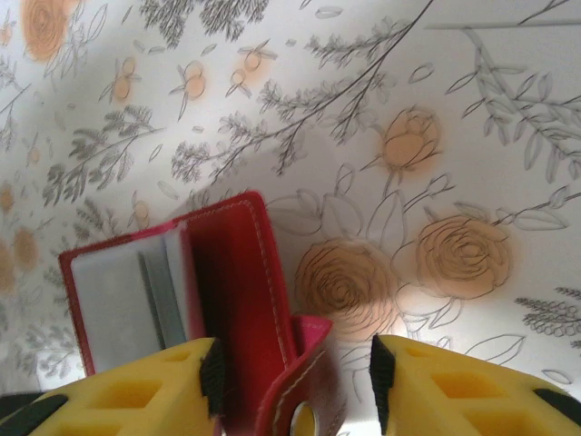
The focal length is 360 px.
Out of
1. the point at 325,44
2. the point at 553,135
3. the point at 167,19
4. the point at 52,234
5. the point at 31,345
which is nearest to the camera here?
the point at 553,135

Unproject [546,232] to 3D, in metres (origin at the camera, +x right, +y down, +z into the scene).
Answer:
(0.070, 0.004, 0.097)

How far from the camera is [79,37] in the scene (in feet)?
0.600

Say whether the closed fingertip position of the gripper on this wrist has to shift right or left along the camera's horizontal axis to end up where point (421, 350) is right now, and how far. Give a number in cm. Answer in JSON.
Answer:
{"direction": "right", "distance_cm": 2.8}

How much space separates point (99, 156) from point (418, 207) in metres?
0.162

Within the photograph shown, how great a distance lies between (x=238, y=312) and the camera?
109mm

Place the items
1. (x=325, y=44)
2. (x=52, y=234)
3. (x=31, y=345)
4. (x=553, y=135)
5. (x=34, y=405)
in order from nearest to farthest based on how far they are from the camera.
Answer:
(x=34, y=405), (x=553, y=135), (x=325, y=44), (x=52, y=234), (x=31, y=345)

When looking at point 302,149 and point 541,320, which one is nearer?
point 541,320

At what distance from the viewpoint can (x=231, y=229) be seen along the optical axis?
10.8 centimetres

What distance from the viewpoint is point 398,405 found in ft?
0.252

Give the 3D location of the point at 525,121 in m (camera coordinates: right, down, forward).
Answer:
(0.064, -0.027, 0.097)

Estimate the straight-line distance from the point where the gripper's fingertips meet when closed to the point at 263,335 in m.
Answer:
0.016

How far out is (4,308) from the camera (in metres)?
0.255

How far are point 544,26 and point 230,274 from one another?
0.111 m

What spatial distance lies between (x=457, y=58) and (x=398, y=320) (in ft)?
0.275

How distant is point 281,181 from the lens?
135 millimetres

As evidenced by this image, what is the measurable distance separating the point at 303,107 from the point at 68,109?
145 mm

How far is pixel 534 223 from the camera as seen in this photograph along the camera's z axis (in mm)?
98

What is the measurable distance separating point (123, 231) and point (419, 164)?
0.486ft

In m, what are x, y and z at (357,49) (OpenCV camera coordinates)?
(0.021, -0.055, 0.116)

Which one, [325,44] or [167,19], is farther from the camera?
[167,19]

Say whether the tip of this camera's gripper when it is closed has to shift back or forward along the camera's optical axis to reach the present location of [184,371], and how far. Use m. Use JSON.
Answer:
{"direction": "back", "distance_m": 0.021}

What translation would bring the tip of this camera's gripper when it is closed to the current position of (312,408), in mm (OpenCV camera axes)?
(4, 16, 3)

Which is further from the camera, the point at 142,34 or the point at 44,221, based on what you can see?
the point at 44,221

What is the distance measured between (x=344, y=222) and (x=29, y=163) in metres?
0.208

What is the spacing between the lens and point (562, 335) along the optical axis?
3.85 inches

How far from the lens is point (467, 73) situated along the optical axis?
10.2 centimetres
